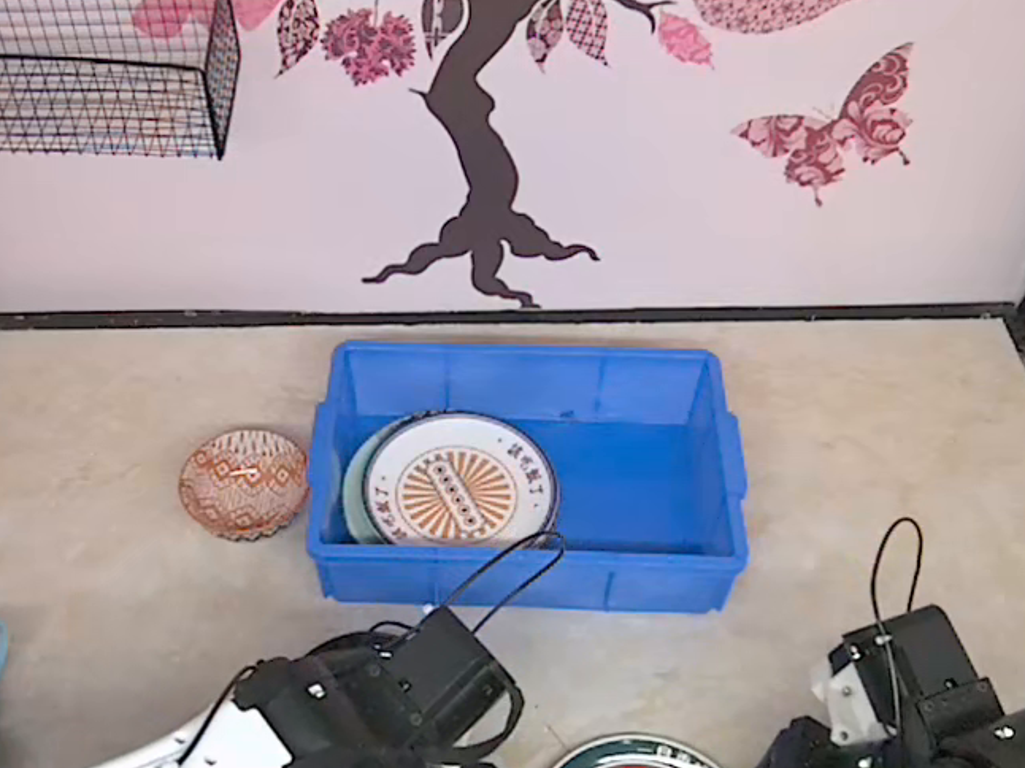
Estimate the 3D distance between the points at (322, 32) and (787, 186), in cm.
49.1
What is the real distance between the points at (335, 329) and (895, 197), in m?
0.597
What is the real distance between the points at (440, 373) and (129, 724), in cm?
41.8
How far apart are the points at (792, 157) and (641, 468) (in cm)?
35.3
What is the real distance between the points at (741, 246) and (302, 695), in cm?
82.3
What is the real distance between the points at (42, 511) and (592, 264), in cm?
61.5
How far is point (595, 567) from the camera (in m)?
0.952
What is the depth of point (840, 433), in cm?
113.8
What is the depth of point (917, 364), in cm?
121.5
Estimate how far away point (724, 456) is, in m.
0.997
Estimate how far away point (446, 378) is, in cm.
110.3
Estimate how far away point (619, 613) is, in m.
0.994
